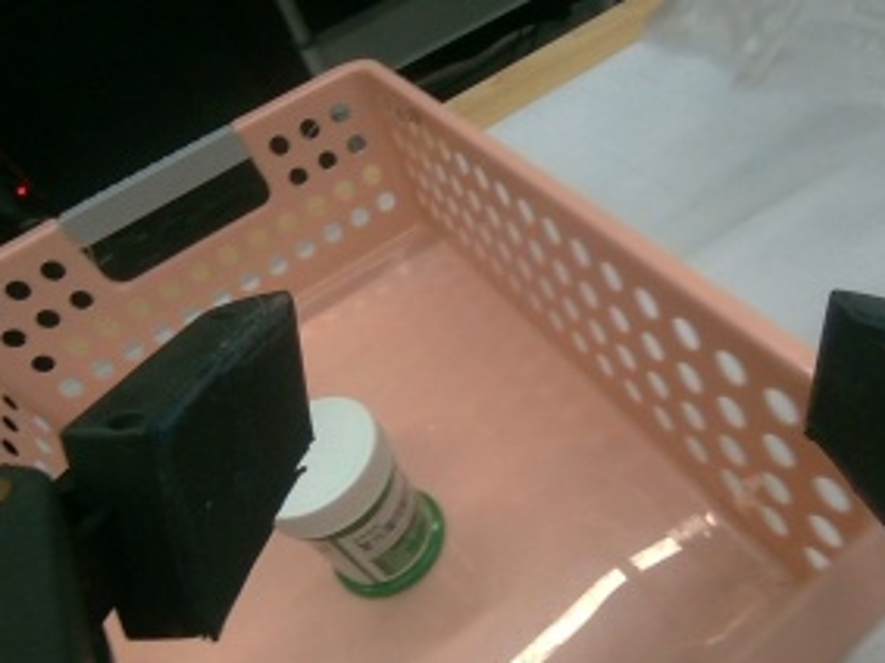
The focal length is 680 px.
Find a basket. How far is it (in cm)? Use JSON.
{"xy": [670, 570], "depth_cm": 19.4}
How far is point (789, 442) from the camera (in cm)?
14.7
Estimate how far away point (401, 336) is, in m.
0.29
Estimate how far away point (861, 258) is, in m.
0.25
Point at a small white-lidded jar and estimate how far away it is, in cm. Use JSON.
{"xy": [358, 508], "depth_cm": 18.2}
